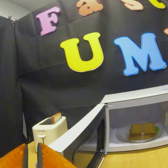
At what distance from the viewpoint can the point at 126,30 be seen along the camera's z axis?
0.836 m

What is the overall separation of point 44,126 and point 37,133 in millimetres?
49

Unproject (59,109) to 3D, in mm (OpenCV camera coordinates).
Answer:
(-179, 221, 955)

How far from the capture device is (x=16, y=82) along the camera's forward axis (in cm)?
97.9

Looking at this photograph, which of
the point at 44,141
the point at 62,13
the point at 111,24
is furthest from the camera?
the point at 62,13

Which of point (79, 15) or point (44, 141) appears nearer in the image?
point (44, 141)

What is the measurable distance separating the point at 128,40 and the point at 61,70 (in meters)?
0.575

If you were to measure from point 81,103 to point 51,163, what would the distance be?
0.827 meters

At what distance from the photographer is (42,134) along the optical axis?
0.502 meters

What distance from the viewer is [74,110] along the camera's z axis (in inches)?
36.46

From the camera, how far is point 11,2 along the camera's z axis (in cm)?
165.1

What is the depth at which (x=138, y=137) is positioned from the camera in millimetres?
501

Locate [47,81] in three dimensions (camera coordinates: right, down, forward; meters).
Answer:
(-0.286, -0.028, 0.992)

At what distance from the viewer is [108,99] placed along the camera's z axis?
1.694 feet

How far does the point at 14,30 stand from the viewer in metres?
1.094

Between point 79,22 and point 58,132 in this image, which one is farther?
point 79,22

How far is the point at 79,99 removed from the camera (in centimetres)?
92.2

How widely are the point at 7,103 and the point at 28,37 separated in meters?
0.721

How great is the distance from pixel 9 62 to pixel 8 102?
0.398m

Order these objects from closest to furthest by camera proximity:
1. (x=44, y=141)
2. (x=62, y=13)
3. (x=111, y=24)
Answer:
(x=44, y=141), (x=111, y=24), (x=62, y=13)

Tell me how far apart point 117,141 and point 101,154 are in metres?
0.108

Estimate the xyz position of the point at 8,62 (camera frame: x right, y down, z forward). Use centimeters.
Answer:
(-62.0, -21.9, 93.2)

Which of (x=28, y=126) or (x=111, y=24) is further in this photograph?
(x=28, y=126)
